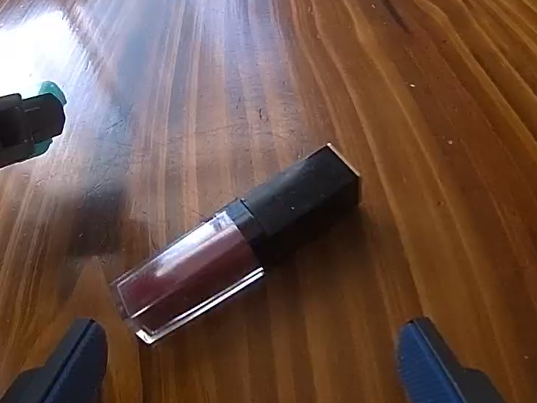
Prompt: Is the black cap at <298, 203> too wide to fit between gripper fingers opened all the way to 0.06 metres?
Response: no

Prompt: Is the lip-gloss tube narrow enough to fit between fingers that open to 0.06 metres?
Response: yes

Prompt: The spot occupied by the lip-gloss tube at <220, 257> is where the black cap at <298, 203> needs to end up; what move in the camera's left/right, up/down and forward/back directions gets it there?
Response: 0.025 metres left / 0.017 metres down / 0.001 metres back

